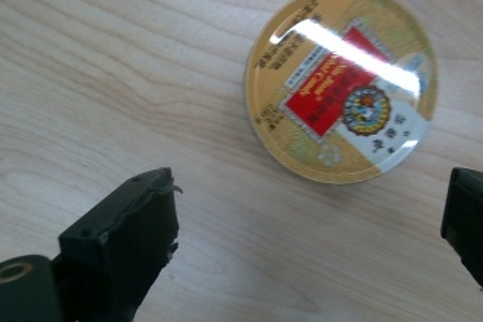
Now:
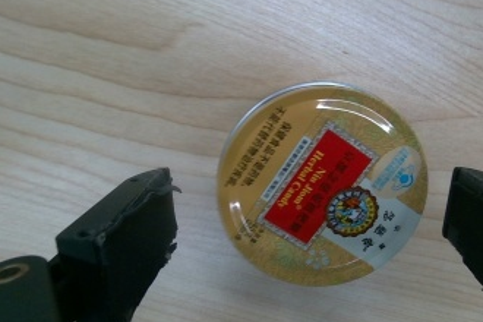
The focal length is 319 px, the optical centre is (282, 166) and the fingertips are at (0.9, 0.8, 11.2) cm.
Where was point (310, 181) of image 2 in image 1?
[331, 74]
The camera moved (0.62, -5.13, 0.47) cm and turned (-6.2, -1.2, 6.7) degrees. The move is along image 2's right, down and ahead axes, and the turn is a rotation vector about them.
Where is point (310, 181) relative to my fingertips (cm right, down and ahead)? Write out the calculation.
Same point in image 1: (331, 74)
Lens distortion: small
Without the rotation = (331, 74) rotated by (6.2, 1.2, -6.7) degrees = (326, 29)
Disparity in y = 29 − 181 = -152 px
Pixels from centre = 29 − 166 = -137 px
Depth = (focal length × move down − pixels from centre × move ahead) ÷ disparity = (319 × (-5.13) − (-137) × 0.47) ÷ (-152) = (-1636.47 − (-64.39)) ÷ (-152) = -1572.08 ÷ (-152) = 10.3 cm
Right of the camera = (x − centre x) × depth ÷ focal length = (310 − 282) × 10.3 ÷ 319 = 0.9 cm
Down from the camera = (y − centre y) × depth ÷ focal length = (181 − 166) × 10.3 ÷ 319 = 0.5 cm
Offset = (right, down, depth) − fingertips = (0.9, 0.5, 10.3) − (0.9, 0.8, 11.2) = (0.0, -0.3, -0.9) cm
If I closed now, would that point be between the fingertips? yes
